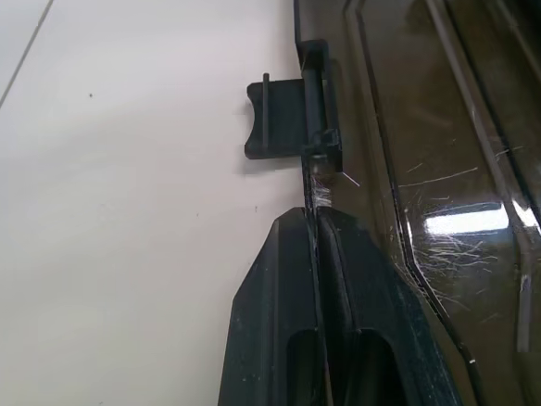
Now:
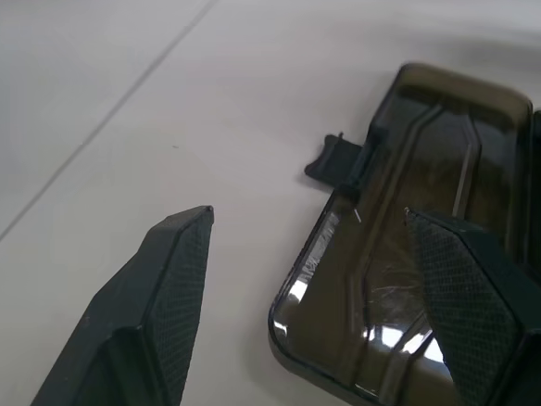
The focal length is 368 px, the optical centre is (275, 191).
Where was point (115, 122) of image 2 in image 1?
[20, 91]
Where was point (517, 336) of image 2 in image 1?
on the gripper
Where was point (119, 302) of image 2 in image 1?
on the gripper
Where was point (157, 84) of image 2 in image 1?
[56, 31]
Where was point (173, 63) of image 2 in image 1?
[67, 0]
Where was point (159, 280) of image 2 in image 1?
on the gripper
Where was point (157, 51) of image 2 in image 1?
out of view
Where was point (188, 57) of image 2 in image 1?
out of view
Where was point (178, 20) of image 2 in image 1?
out of view
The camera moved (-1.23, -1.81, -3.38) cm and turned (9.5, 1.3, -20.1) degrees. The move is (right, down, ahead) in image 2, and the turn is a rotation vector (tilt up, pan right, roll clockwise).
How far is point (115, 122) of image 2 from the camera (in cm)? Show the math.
In image 1: (20, 91)
Lens distortion: small
With the camera's turn undone = (20, 91) rotated by (-9.5, -1.3, 20.1) degrees = (59, 73)
Parallax in x = 59 - 115 = -56 px
Pixels from centre = 59 - 275 = -216 px
Depth = (focal length * move right - pixels from centre * move ahead) / parallax = (368 * (-1.23) - (-216) * (-3.38)) / (-56) = (-452.64 - 730.08) / (-56) = -1182.72 / (-56) = 21.1 cm
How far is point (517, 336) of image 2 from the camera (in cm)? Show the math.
In image 1: it moves with the camera, so can't triangulate
Estimated depth: about 5.7 cm
